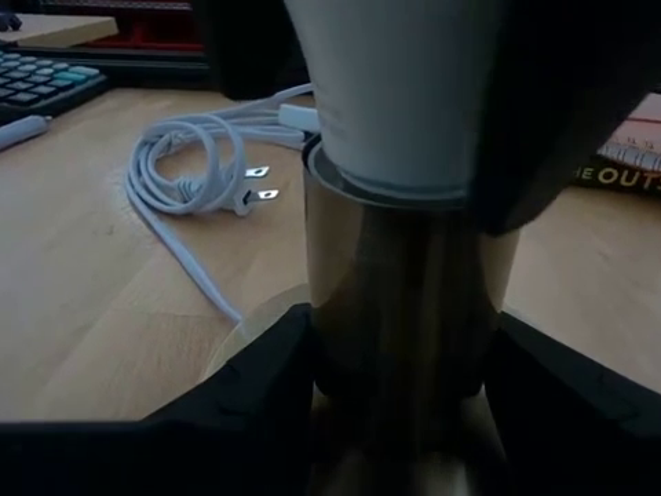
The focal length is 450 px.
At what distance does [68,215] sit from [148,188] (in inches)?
1.50

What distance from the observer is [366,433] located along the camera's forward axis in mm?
92

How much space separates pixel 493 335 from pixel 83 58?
1.579 ft

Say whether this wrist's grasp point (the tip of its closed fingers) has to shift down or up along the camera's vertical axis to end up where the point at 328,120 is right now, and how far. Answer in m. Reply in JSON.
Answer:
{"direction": "up", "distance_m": 0.040}

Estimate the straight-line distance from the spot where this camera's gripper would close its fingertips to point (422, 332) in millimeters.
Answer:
32

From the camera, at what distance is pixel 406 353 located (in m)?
0.079

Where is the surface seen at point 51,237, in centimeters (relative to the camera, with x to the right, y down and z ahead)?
(-12.2, -0.4, 20.1)

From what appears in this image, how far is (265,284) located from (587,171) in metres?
0.185

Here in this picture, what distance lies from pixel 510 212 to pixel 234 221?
0.574 feet

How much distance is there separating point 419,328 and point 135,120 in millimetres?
319

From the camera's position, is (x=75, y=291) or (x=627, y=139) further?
(x=627, y=139)

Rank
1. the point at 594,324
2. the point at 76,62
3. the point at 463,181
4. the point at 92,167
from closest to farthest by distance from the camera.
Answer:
the point at 463,181 → the point at 594,324 → the point at 92,167 → the point at 76,62

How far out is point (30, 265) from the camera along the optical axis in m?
0.184

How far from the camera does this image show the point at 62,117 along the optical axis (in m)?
0.336

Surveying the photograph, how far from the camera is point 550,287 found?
16.7 centimetres

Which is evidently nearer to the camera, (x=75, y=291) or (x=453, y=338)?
(x=453, y=338)

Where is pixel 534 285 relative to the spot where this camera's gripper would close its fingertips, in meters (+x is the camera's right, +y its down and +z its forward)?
(0.063, -0.005, 0.060)

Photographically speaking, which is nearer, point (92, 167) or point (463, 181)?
point (463, 181)

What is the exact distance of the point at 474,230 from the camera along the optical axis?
6.8 cm

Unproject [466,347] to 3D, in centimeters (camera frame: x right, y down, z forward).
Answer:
(2.5, 1.9, 8.2)

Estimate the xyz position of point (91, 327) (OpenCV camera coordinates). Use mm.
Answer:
(-80, 27, 154)

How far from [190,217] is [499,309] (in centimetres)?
16.9

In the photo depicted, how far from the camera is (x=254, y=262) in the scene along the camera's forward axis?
0.186 meters

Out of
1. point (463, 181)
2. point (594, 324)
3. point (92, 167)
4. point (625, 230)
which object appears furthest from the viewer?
point (92, 167)

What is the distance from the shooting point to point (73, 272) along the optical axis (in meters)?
0.180

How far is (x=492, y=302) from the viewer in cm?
8.0

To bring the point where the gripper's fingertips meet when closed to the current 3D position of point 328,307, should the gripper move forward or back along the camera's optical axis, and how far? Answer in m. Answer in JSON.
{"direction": "back", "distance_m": 0.027}
